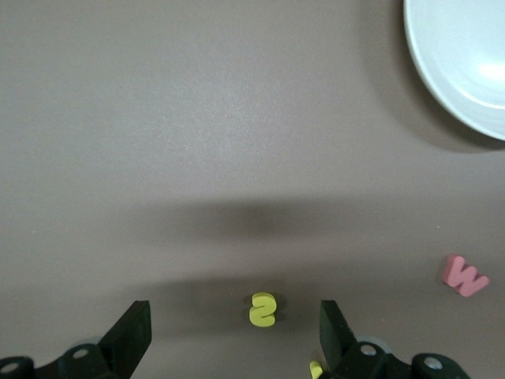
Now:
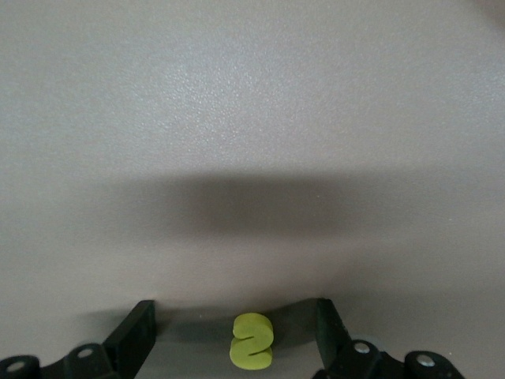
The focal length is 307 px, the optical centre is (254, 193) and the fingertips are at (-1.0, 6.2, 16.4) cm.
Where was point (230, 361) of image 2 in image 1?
[248, 322]
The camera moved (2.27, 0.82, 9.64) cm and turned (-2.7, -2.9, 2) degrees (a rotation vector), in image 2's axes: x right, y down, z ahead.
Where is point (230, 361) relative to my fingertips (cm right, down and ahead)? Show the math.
Match in image 1: (248, 322)
Lens distortion: small
With the camera's turn undone = (248, 322) rotated by (2.7, 2.9, -2) degrees = (268, 305)
Parallax in y = 305 − 361 = -56 px
Pixels from centre = 305 − 193 = 112 px
Depth = (focal length × move down − pixels from centre × move ahead) ÷ parallax = (307 × 0.82 − 112 × 9.64) ÷ (-56) = (251.74 − 1079.68) ÷ (-56) = -827.94 ÷ (-56) = 14.8 cm
Right of the camera = (x − centre x) × depth ÷ focal length = (230 − 254) × 14.8 ÷ 307 = -1.2 cm
Down from the camera = (y − centre y) × depth ÷ focal length = (361 − 193) × 14.8 ÷ 307 = 8.1 cm
Offset = (right, down, depth) − fingertips = (-1.2, 8.1, 14.8) − (-1.0, 6.2, 16.4) = (-0.2, 1.9, -1.6) cm
Between the fingers? no
